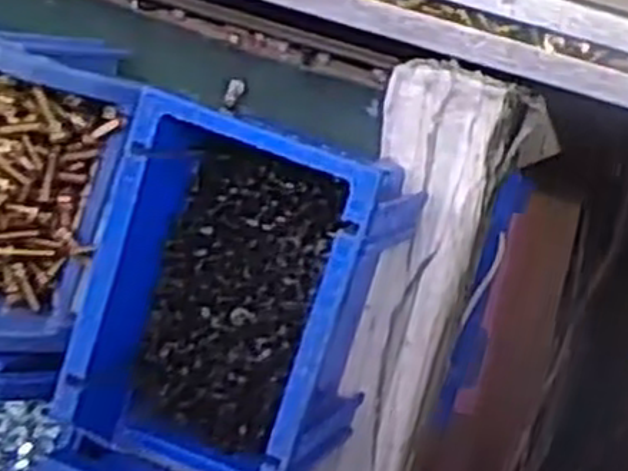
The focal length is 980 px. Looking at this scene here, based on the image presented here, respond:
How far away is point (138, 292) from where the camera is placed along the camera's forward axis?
1.434 ft

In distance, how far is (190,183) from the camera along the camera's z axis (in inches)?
17.15

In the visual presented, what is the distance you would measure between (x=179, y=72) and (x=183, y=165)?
58 millimetres

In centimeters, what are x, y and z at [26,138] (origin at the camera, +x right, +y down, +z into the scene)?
(-10.9, -4.1, 43.4)

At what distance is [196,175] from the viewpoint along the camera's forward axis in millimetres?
435

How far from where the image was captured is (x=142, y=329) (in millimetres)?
448

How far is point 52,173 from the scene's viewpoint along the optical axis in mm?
445

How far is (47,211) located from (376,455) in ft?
0.57

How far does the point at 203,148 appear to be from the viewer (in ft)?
1.40

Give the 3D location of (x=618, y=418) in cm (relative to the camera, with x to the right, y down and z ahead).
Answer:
(25.6, 15.8, 81.3)

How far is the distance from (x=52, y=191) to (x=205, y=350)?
0.297 ft

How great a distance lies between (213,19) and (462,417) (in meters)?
0.42

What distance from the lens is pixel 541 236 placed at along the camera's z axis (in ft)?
2.51

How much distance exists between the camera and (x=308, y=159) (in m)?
0.38

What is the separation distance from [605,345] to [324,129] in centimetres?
45.3

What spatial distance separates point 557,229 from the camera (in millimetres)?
769

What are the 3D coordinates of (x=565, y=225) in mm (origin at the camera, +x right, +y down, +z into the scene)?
(200, -6, 771)

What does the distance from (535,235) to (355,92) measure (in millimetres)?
364
